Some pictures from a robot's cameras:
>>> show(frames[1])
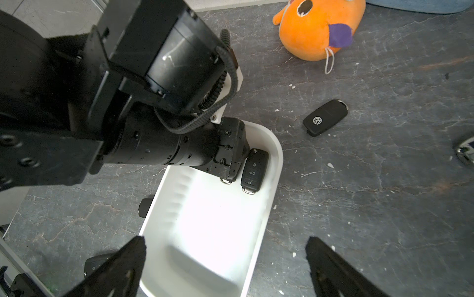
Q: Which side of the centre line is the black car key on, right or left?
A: Right.
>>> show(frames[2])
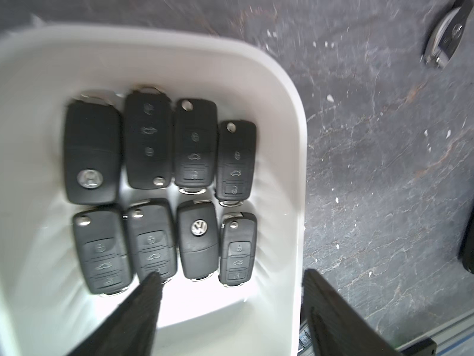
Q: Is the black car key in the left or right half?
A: Left.
